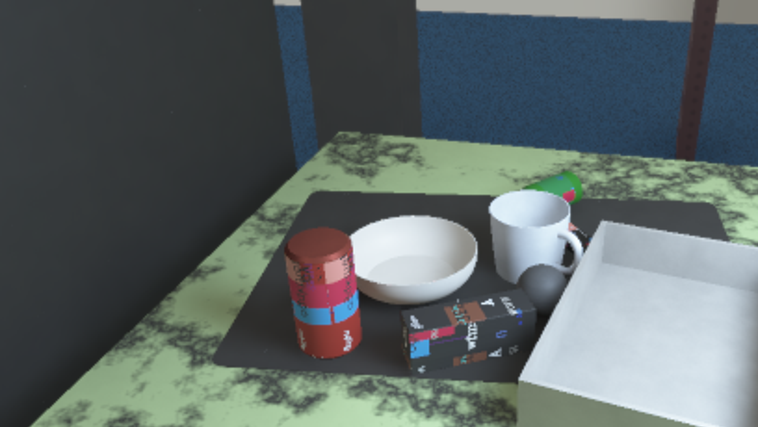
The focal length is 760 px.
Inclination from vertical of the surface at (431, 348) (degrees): 0
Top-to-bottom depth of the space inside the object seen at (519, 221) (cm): 7.6
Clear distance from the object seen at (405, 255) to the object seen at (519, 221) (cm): 2.1
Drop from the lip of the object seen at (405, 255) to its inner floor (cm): 4.2
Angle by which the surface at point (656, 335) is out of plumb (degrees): 90
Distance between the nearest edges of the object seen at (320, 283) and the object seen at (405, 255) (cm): 2.6
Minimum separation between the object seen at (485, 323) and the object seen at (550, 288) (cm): 1.0
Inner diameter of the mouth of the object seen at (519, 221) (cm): 9.1
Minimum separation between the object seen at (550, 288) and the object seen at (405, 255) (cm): 5.4
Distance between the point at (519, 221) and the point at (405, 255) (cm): 14.6
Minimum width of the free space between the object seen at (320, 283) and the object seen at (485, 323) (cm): 4.6
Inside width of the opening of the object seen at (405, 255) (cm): 15.4
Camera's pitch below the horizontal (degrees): 28
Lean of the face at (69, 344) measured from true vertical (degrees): 0
